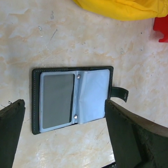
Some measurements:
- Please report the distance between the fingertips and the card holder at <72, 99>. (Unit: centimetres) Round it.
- 10 cm
